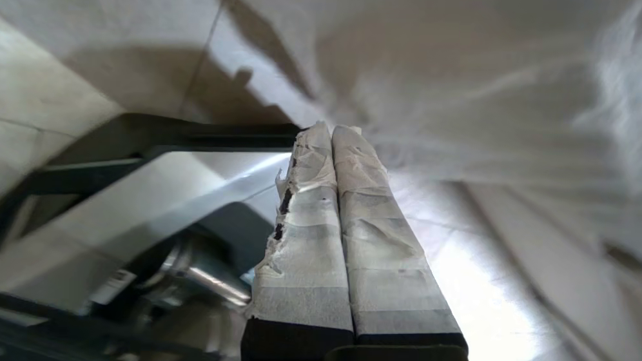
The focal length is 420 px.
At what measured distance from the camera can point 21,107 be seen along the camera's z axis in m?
0.56

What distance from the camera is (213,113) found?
66.1 centimetres

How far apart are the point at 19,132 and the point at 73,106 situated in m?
0.09

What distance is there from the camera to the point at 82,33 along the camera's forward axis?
53.6cm

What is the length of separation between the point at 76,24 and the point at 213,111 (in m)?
0.22

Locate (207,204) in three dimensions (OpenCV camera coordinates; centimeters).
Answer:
(-12.7, 2.7, 46.3)

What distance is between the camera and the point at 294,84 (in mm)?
674

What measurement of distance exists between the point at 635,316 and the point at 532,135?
0.51m

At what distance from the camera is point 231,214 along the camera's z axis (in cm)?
48.4

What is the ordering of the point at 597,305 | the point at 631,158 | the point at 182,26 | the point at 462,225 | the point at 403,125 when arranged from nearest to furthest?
1. the point at 631,158
2. the point at 403,125
3. the point at 182,26
4. the point at 597,305
5. the point at 462,225

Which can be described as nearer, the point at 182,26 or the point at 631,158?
the point at 631,158

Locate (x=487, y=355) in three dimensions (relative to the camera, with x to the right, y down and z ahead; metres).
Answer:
(0.566, 0.596, 1.478)

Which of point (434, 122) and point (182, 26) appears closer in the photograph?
point (434, 122)

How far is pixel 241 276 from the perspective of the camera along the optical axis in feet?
1.83

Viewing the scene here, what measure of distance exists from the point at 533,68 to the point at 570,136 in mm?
82

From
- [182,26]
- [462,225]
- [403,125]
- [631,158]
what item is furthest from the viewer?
[462,225]

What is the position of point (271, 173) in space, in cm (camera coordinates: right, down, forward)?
(-5.6, -0.9, 47.3)

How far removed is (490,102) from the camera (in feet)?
1.15

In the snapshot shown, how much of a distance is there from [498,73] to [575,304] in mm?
819

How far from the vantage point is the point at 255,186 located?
474 mm

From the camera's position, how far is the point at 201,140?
45.0 cm

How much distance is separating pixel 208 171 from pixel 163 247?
0.515 ft

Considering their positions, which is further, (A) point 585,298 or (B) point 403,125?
(A) point 585,298
